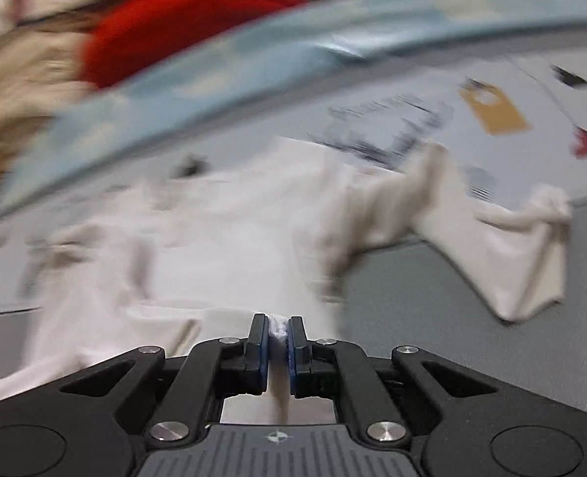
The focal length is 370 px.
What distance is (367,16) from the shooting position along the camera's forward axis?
66.2 centimetres

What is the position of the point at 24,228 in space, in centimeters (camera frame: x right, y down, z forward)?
(-63.2, -2.5, 70.1)

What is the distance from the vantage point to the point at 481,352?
9.65 inches

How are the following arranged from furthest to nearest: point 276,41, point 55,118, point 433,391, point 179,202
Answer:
point 55,118 > point 276,41 > point 179,202 > point 433,391

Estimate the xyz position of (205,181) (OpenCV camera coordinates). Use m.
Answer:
(-0.127, -0.082, 0.521)

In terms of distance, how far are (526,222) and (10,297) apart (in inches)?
31.16

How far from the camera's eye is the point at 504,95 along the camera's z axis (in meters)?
0.41

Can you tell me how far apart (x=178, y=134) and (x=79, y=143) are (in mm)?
332

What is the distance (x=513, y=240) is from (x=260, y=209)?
28.6 centimetres

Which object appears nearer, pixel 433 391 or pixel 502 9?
pixel 433 391

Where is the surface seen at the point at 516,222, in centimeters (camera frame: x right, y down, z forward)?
(18.5, -1.3, 26.5)

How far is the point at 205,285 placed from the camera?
390mm

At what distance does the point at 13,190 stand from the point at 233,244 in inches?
36.34

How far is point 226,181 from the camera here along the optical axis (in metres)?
0.50

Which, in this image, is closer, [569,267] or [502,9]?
[569,267]

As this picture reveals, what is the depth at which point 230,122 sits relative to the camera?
620mm

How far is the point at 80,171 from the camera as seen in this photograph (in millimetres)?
741

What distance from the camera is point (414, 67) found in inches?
20.76

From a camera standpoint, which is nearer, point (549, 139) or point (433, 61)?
point (549, 139)

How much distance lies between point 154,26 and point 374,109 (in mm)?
571

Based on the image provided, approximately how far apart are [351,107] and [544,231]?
34.6cm

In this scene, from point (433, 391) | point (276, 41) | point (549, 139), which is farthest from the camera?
point (276, 41)

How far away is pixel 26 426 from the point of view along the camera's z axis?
48 mm
